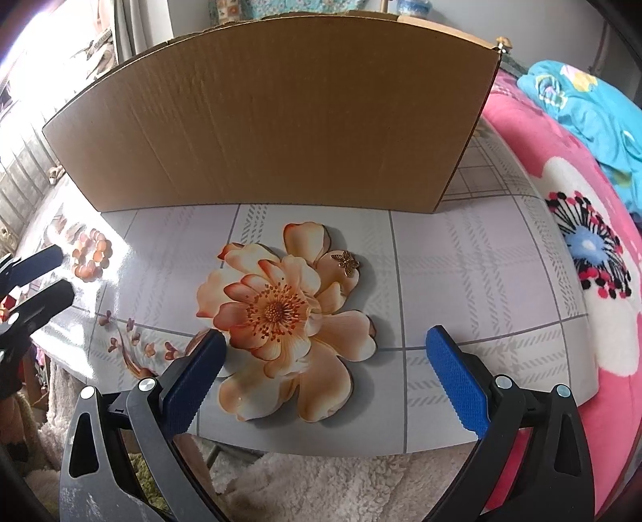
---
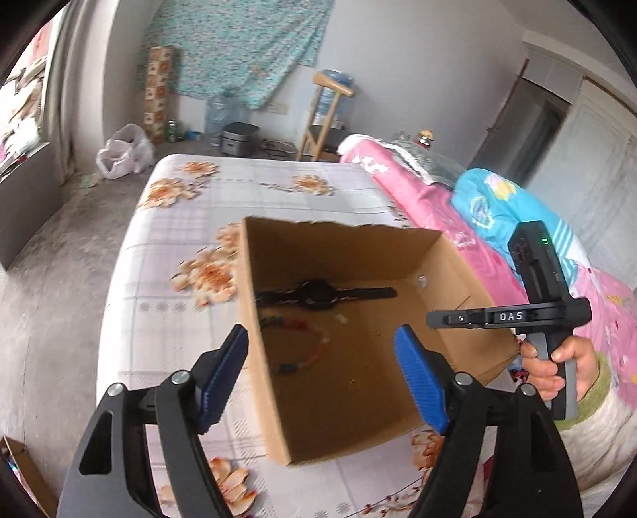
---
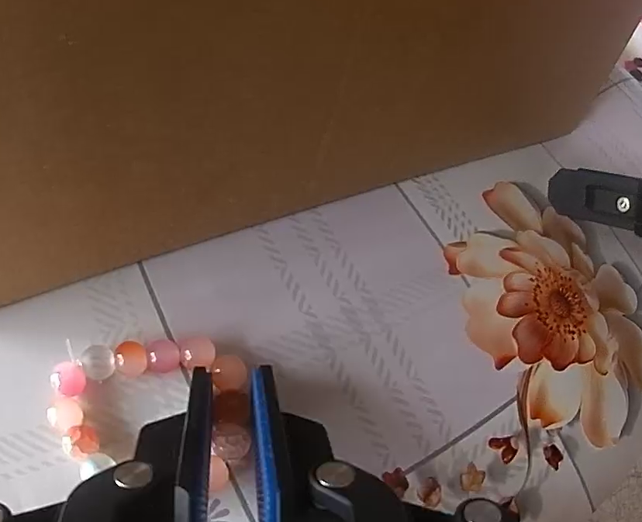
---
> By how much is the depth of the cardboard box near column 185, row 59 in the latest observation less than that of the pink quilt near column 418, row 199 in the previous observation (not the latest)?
52.7 centimeters
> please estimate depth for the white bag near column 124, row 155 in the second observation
99.2 centimeters
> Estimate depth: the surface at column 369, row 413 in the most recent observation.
13.2 centimeters
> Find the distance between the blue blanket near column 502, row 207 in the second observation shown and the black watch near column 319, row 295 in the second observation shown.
70.3 centimeters
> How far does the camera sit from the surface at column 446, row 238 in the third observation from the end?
13.0 centimeters
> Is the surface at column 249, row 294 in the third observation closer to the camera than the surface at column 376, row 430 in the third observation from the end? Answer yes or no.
no
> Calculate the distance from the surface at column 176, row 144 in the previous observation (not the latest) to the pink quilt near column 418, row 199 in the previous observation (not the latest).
171.2 centimeters
